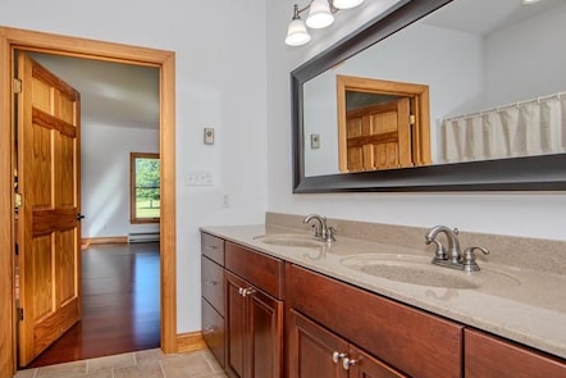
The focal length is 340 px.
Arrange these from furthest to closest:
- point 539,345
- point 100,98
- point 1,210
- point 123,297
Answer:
1. point 100,98
2. point 123,297
3. point 1,210
4. point 539,345

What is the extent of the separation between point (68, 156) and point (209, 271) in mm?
1576

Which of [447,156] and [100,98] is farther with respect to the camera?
[100,98]

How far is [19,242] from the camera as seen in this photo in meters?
1.94

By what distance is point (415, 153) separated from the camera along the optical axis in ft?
4.90

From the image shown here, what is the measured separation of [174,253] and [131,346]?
0.77 meters

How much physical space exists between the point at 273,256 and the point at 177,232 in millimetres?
1183

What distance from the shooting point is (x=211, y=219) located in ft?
8.11

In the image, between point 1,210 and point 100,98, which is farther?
point 100,98

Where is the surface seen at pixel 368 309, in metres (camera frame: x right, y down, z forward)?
(0.22, 0.32, 0.91)

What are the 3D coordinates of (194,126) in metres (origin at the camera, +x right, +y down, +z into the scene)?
(-0.65, -0.44, 2.43)

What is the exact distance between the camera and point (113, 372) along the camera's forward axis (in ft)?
6.39

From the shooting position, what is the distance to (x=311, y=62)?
2.12 meters

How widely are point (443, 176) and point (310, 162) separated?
913 mm

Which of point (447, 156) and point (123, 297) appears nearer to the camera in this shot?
point (447, 156)

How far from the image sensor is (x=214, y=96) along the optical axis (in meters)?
2.51

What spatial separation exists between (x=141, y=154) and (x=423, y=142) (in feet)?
23.6

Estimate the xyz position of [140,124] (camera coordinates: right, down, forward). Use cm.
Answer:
(-307, -135, 711)

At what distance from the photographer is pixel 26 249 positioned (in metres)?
1.99

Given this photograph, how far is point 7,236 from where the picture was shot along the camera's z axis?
73.4 inches

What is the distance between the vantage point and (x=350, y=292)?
98 cm

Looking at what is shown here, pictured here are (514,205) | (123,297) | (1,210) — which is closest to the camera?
(514,205)

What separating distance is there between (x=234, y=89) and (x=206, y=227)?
1.06 metres
